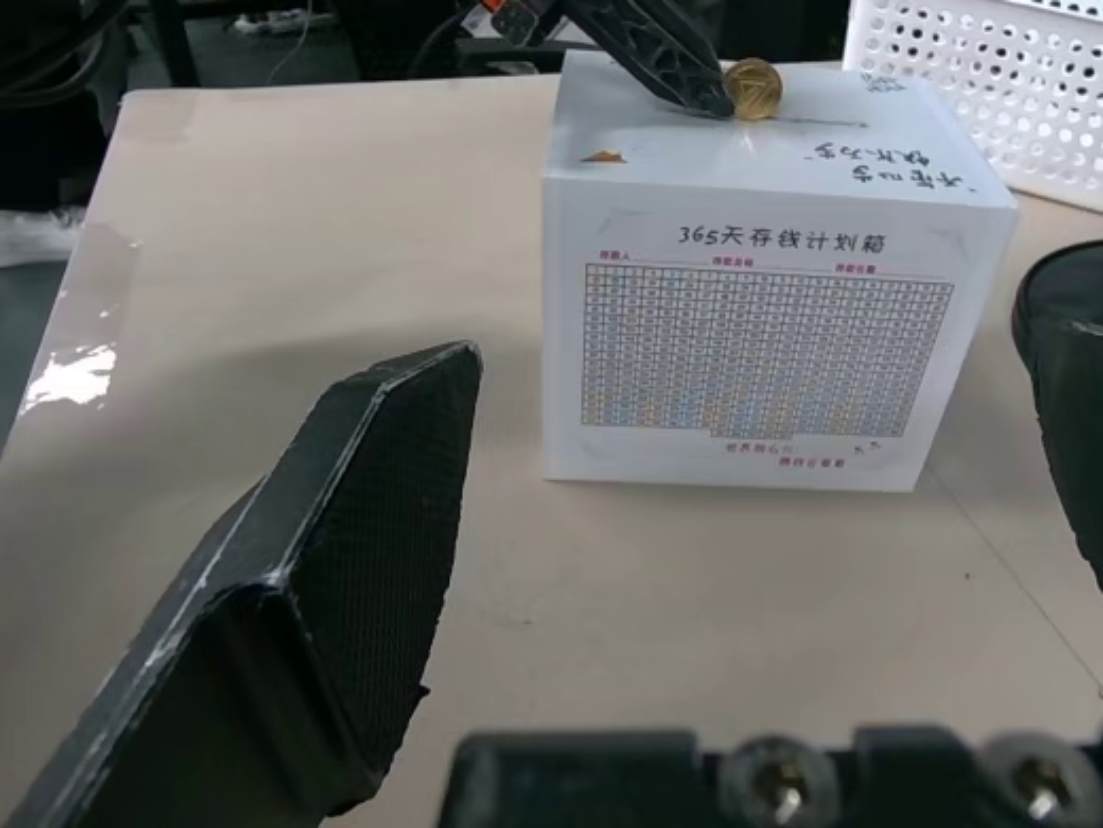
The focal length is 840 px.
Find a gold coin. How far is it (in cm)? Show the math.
Pixel: (751, 79)
Edge pixels: (744, 59), (765, 117)
Apparent span = √((765 - 744)² + (117 - 59)²) = 62 px
Actual span ≈ 2.3 cm
Distance = focal length · actual span / apparent span = 840 · 2.3 / 62 = 31.2 cm
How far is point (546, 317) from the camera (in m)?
0.302
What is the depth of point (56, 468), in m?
0.328
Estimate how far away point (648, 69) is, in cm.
30.6
